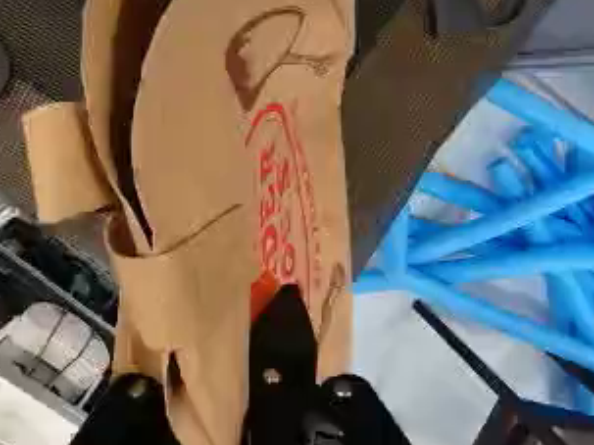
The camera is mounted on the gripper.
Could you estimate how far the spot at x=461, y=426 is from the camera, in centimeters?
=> about 151.3 cm
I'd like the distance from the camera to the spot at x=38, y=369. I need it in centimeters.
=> about 69.2 cm
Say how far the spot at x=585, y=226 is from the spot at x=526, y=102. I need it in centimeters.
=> about 39.2 cm
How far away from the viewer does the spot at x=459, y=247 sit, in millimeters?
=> about 1165 mm
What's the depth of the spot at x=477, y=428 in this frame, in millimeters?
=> about 1528 mm
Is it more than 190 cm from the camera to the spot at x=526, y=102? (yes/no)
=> no
